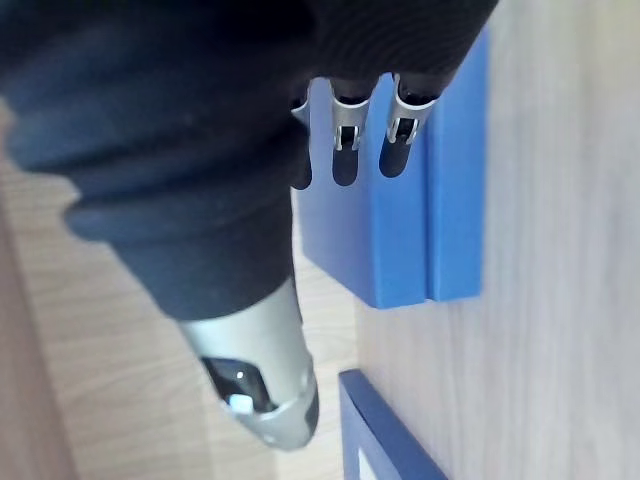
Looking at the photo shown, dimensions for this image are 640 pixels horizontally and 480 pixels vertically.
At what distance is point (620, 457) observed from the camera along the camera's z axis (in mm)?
127

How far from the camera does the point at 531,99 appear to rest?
0.149m

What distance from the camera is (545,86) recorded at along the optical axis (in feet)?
0.467

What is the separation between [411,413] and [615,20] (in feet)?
1.004

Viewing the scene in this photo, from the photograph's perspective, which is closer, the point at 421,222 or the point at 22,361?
the point at 421,222

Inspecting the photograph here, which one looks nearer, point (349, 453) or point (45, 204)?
point (45, 204)

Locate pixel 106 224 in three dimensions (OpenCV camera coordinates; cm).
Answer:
(-3.3, -0.4, 4.9)

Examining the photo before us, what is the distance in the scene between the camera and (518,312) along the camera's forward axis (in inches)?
6.56

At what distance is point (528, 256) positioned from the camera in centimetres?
15.8

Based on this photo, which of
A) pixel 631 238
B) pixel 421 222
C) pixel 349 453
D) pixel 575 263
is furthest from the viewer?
pixel 349 453

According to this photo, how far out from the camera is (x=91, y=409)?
15.32 inches

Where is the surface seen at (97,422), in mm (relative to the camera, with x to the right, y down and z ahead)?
(-276, 222, 393)

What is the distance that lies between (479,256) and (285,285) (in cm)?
16.9

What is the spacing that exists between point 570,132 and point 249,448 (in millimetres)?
483

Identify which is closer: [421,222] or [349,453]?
[421,222]

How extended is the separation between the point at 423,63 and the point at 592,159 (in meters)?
0.104

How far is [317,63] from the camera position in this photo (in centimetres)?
6.1

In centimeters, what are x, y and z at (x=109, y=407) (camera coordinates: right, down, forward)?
(-26.0, 20.2, 39.3)

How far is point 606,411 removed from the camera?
0.131 m

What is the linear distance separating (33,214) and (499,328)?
475 millimetres

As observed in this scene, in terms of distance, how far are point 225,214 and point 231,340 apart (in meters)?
0.027

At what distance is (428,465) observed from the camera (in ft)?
0.877

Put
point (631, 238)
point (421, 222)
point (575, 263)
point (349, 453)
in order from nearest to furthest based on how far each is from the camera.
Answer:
point (631, 238)
point (575, 263)
point (421, 222)
point (349, 453)
